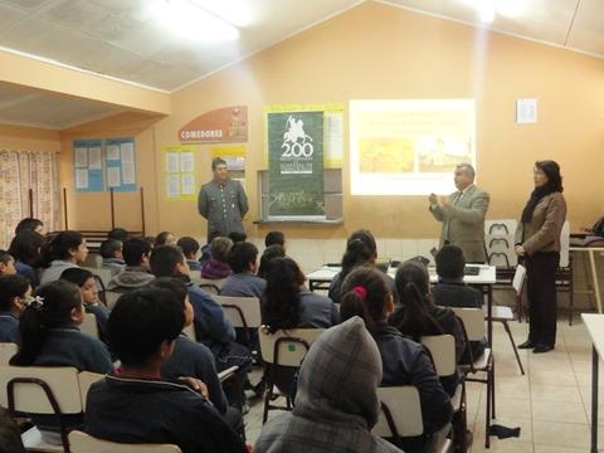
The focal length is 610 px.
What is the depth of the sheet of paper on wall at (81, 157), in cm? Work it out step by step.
Opposite edges: (80, 147), (80, 167)
Actual size ≈ 25.3 cm
Size in pixels = 167 − 147 = 20 px
Distance = focal length × actual size ÷ size in pixels = 610 × 25.3 ÷ 20 = 771.6 cm
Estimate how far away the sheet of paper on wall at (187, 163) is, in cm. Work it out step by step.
Opposite edges: (187, 152), (187, 172)
Actual size ≈ 23.9 cm
Size in pixels = 172 − 152 = 20 px
Distance = focal length × actual size ÷ size in pixels = 610 × 23.9 ÷ 20 = 729.0 cm
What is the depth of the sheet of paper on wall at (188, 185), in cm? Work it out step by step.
Opposite edges: (188, 173), (188, 195)
Actual size ≈ 25.8 cm
Size in pixels = 195 − 173 = 22 px
Distance = focal length × actual size ÷ size in pixels = 610 × 25.8 ÷ 22 = 715.4 cm
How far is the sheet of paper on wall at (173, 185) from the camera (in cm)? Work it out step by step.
Opposite edges: (173, 174), (173, 197)
Actual size ≈ 27.4 cm
Size in pixels = 197 − 174 = 23 px
Distance = focal length × actual size ÷ size in pixels = 610 × 27.4 ÷ 23 = 726.7 cm
